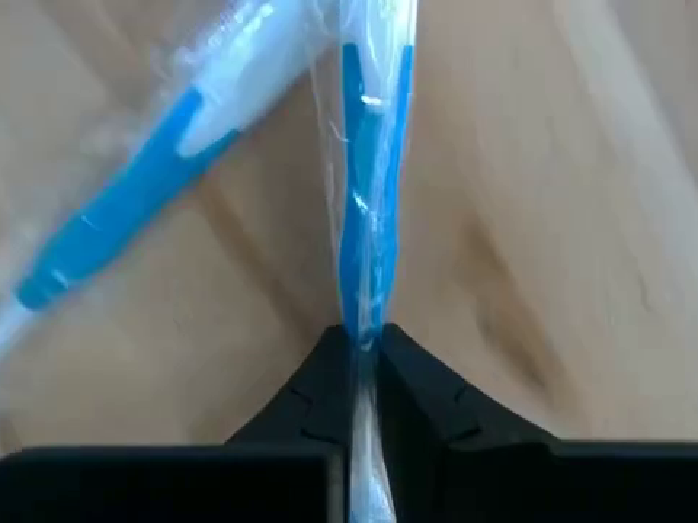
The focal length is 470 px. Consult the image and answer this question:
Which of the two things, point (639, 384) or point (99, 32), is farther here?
point (639, 384)

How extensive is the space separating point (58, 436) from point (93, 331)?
3.0cm

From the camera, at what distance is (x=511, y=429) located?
0.061 metres

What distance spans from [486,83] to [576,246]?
0.042 m

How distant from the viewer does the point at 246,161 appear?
0.324 feet

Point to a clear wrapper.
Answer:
(367, 204)

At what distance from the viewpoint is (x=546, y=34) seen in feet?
0.321

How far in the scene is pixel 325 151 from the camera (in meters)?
0.099

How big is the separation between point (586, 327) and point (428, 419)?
0.068 m

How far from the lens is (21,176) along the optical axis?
9.7cm

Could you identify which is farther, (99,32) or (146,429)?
(146,429)

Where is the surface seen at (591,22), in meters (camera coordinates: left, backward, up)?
(-0.049, -0.098, 0.049)

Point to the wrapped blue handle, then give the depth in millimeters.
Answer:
[359, 323], 102 millimeters

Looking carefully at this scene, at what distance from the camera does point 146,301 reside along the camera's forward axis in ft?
0.344

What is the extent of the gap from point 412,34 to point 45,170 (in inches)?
3.22

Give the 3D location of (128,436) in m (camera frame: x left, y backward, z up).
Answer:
(0.054, -0.113, -0.043)

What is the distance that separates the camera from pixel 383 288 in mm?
104

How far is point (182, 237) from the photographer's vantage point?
0.102 metres
